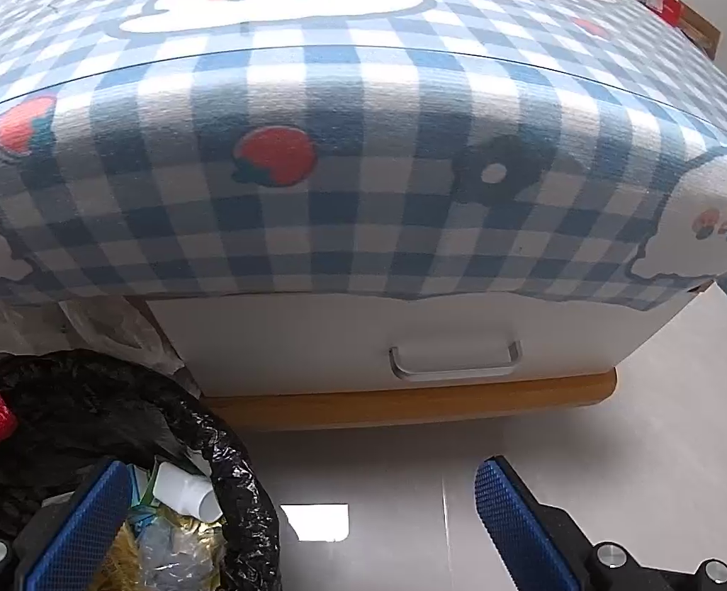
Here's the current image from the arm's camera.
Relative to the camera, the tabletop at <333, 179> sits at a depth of 125 mm.
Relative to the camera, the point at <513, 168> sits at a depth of 125 mm.
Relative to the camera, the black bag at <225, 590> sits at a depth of 195 mm.
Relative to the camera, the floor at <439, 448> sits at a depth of 517 mm.
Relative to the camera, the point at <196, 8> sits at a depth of 135 mm.
